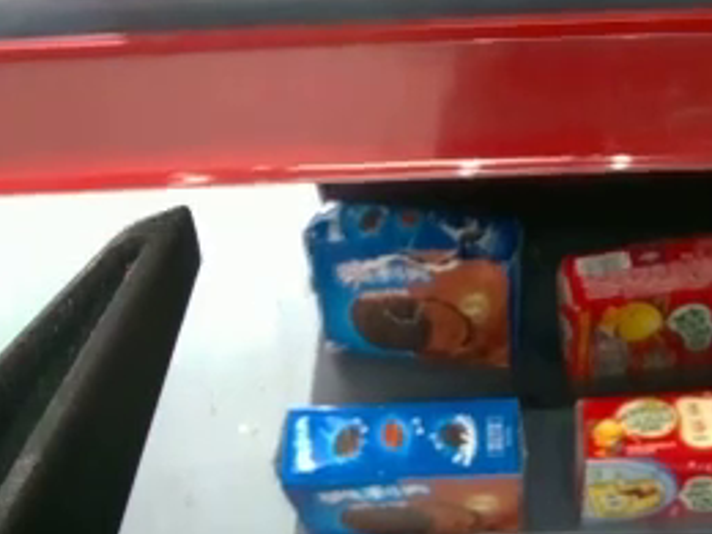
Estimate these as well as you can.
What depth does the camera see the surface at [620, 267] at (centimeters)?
I'd estimate 54.4 cm.
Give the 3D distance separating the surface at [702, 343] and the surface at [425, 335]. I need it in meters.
Straight line: 0.183 m.
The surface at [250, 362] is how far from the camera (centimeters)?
Close to 130.8 cm.
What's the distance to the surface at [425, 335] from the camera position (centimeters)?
Depth: 60.5 cm.
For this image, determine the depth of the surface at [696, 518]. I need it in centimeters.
51.0 cm, roughly.
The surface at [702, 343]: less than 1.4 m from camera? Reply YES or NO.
YES
